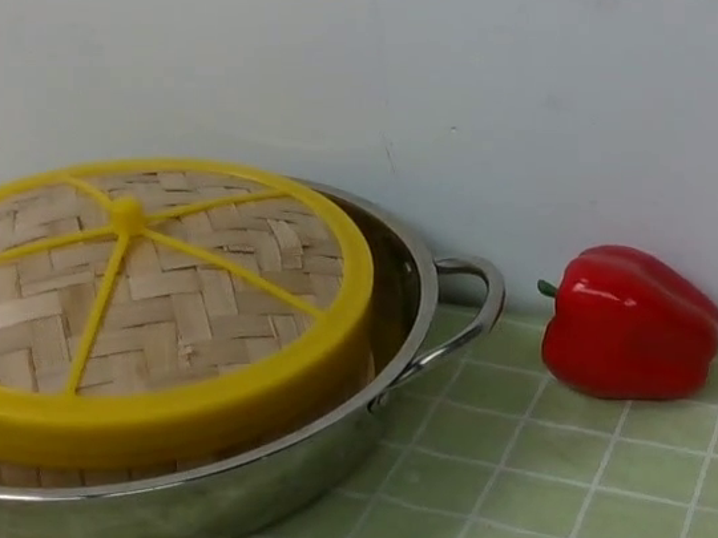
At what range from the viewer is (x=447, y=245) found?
2.263 ft

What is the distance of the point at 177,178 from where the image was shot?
65.5cm

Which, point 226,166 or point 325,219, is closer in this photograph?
point 325,219

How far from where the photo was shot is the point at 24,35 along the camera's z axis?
0.730m

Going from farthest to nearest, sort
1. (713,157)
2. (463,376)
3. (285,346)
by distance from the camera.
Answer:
(463,376) → (713,157) → (285,346)

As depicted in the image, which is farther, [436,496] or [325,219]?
[325,219]

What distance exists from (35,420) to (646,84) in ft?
1.058

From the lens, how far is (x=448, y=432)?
0.607 meters

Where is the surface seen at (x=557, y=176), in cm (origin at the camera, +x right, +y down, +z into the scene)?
(10.5, -5.0, 63.7)

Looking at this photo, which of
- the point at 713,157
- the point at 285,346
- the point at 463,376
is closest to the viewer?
the point at 285,346

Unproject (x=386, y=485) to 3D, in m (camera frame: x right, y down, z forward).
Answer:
(0.013, 0.104, 0.577)

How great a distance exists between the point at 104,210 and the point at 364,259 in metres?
0.127

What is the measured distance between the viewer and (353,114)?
2.197ft

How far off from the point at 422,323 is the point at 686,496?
5.89 inches

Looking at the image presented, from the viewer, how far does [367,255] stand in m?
0.603

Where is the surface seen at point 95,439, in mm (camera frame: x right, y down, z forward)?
(-105, 69, 502)

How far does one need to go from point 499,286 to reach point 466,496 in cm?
10.1

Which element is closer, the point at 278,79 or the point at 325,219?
the point at 325,219

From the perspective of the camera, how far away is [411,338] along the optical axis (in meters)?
0.556

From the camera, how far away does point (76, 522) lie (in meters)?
0.503

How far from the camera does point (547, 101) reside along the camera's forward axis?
618 mm

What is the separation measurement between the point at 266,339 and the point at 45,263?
0.364 feet

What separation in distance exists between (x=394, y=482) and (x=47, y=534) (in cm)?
15.8
